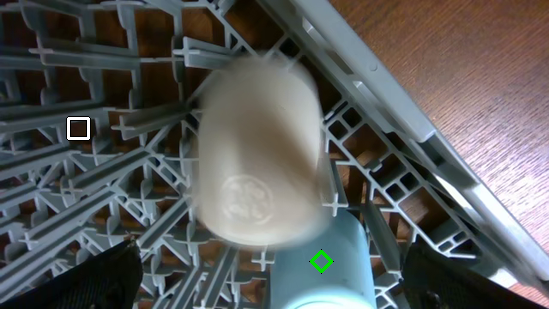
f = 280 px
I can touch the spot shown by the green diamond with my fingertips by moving 2.8 centimetres to the right, 4.8 centimetres down and 4.5 centimetres forward.
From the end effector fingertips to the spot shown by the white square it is 23.0 centimetres.
